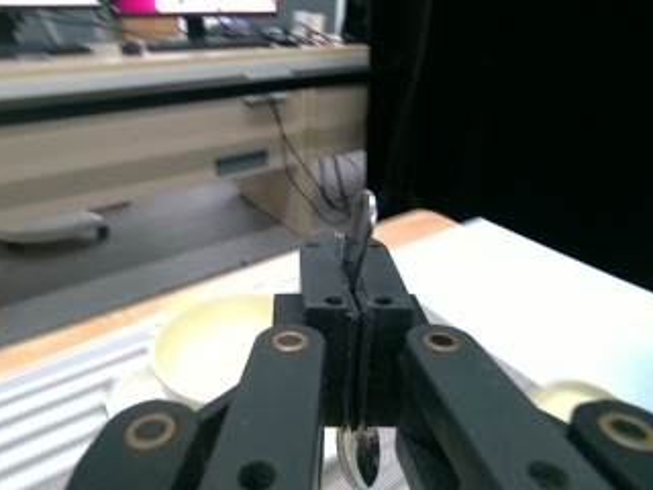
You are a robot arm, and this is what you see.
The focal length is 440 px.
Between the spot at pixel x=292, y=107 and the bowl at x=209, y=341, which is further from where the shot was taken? the spot at pixel x=292, y=107
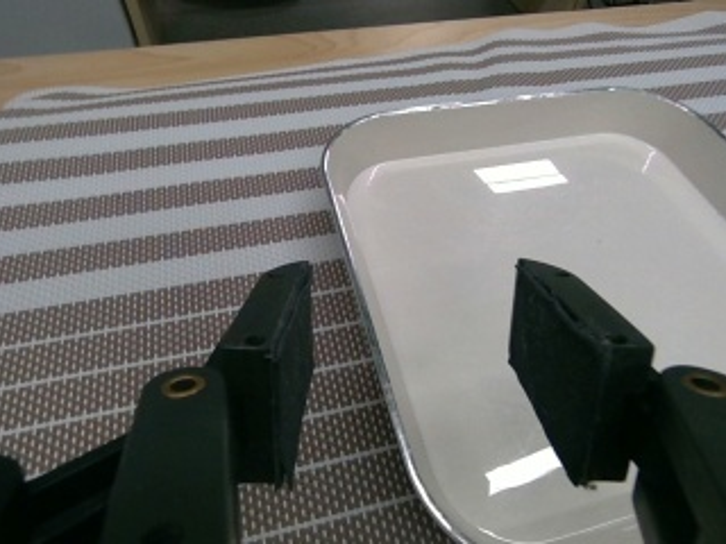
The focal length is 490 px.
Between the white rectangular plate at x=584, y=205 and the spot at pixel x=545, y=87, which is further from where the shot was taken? the spot at pixel x=545, y=87
